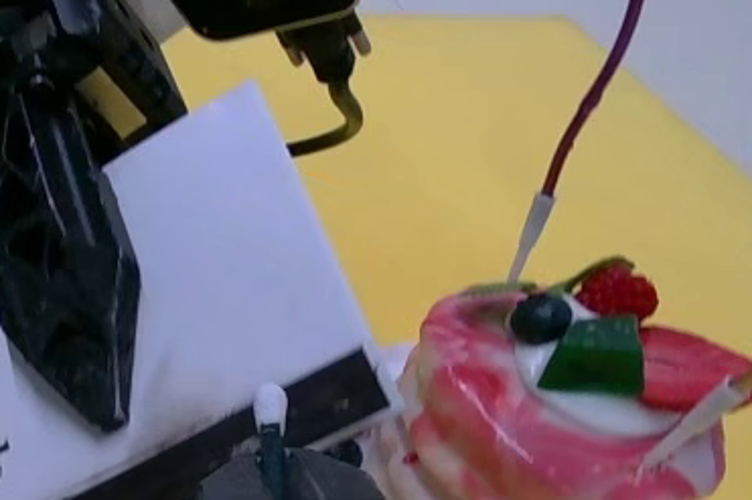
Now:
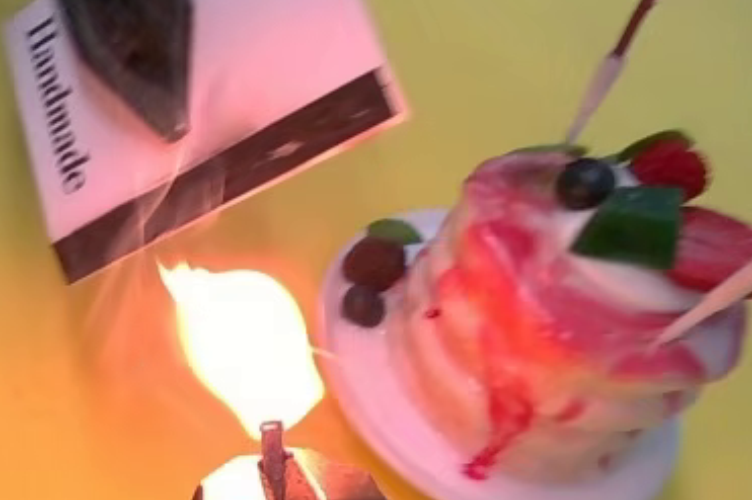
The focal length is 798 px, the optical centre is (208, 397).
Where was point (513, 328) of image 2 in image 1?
[496, 469]
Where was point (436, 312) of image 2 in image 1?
[415, 457]
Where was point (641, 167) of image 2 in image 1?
[591, 296]
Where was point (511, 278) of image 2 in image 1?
[486, 419]
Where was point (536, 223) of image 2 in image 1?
[500, 362]
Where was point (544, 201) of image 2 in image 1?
[503, 339]
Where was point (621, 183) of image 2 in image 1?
[577, 315]
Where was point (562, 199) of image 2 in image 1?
[521, 335]
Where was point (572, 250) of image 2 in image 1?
[541, 385]
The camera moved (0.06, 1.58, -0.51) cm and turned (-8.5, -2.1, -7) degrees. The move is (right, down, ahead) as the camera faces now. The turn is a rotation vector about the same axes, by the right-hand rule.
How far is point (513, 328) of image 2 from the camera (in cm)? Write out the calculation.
Same point in image 1: (496, 469)
Lens distortion: small
Without the rotation = (496, 469) rotated by (8.5, 2.1, 7) degrees = (524, 387)
Disparity in y = 387 - 328 = 59 px
Pixels from centre = 387 - 397 = -10 px
Depth = (focal length * move down - pixels from centre * move ahead) / disparity = (798 * 1.58 - (-10) * (-0.51)) / 59 = (1260.84 - 5.1) / 59 = 1255.74 / 59 = 21.3 cm
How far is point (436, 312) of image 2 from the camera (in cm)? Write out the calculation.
Same point in image 1: (415, 457)
Lens distortion: small
Without the rotation = (415, 457) rotated by (8.5, 2.1, 7) degrees = (444, 365)
Disparity in y = 365 - 312 = 53 px
Pixels from centre = 365 - 397 = -32 px
Depth = (focal length * move down - pixels from centre * move ahead) / disparity = (798 * 1.58 - (-32) * (-0.51)) / 53 = (1260.84 - 16.32) / 53 = 1244.52 / 53 = 23.5 cm
